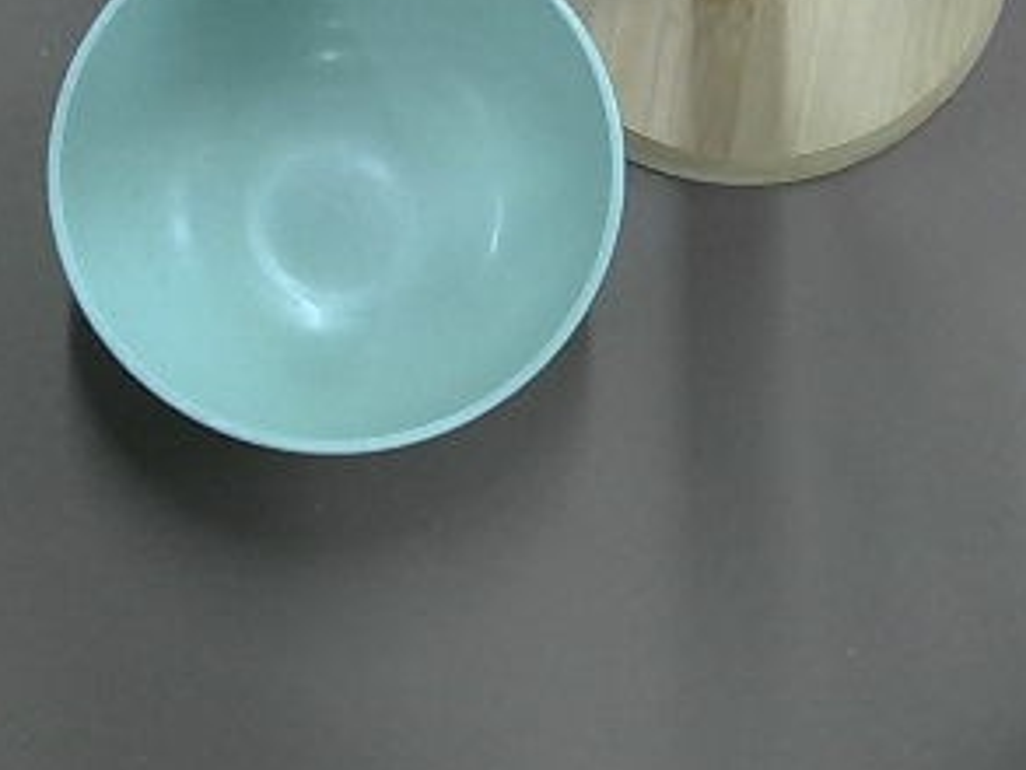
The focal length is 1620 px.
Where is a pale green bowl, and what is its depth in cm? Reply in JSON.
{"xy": [337, 145], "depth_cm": 43.1}
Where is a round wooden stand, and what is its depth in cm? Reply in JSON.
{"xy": [772, 64], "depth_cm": 43.5}
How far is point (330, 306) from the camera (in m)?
0.423
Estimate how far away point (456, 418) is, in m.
0.367
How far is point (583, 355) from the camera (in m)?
0.430
